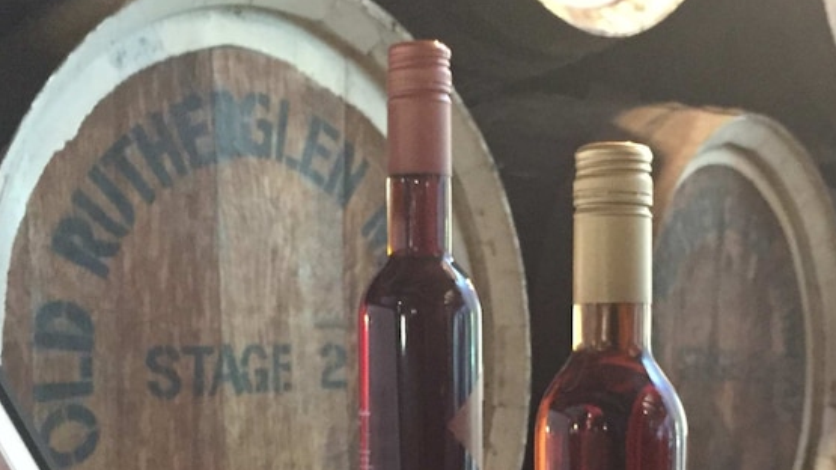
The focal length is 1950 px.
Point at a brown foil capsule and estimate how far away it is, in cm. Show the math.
Location: (419, 107)
Edge pixels: (418, 173), (419, 39)
Size in pixels = sqrt((419 - 418)^2 + (173 - 39)^2) = 134 px
Physical size ≈ 6.3 cm
Depth = focal length * physical size / size in pixels = 1950 * 6.3 / 134 = 91.7 cm
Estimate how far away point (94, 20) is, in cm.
104.9
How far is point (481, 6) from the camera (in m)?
1.415
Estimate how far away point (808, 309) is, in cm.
190.0
